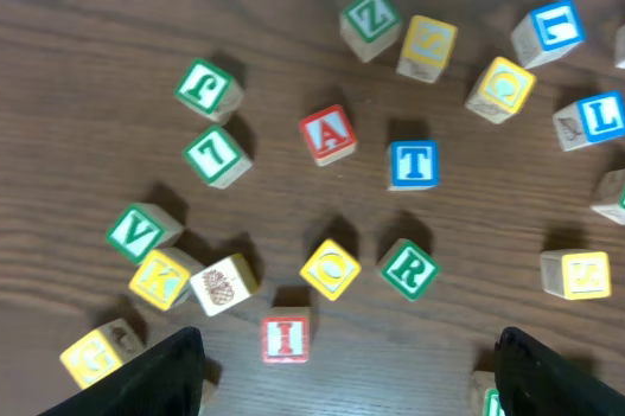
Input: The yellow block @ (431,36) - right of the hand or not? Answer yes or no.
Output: Yes.
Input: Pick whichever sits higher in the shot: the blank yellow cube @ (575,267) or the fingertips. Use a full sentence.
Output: The blank yellow cube @ (575,267) is higher in the shot.
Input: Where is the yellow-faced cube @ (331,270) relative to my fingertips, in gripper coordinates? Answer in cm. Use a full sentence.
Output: The gripper should go 0.9 centimetres left, 7.2 centimetres down and 13.9 centimetres forward.
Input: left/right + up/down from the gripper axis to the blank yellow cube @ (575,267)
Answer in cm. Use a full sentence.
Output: It's 15.3 centimetres right and 7.1 centimetres down in the gripper's frame.
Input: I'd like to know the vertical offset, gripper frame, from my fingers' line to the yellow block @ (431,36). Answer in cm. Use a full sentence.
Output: Aligning the fingers with the yellow block @ (431,36), as seen in the wrist camera, takes a vertical move of 6.6 centimetres up.
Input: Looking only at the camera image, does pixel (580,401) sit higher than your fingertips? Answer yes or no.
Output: No.
